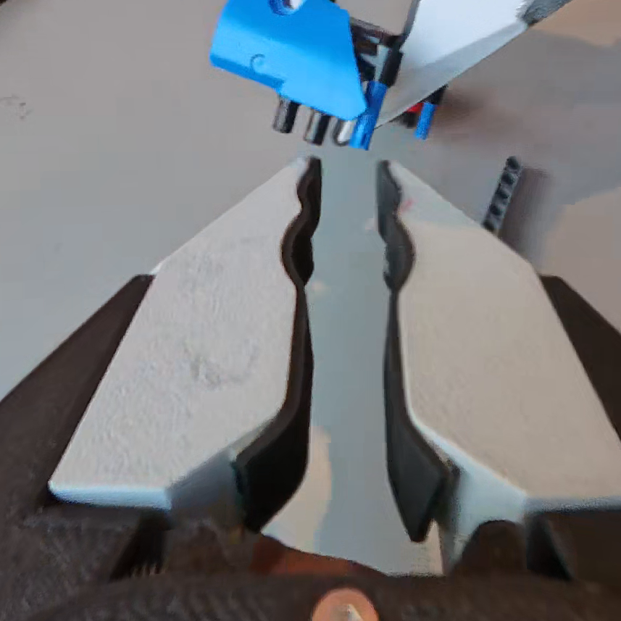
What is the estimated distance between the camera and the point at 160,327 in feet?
0.290

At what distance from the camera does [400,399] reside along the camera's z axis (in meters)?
0.077

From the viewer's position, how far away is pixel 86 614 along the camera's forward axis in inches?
2.25

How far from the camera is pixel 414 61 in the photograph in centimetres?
14.0

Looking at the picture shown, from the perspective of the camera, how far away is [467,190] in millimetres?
222

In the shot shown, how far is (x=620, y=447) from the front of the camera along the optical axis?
7.0 cm

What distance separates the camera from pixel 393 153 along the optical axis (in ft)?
0.750
